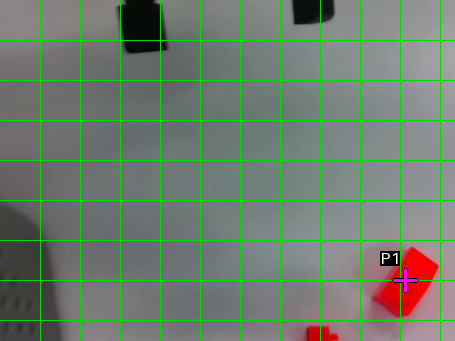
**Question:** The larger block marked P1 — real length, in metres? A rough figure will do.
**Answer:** 0.03

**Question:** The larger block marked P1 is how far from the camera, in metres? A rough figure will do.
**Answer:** 0.20

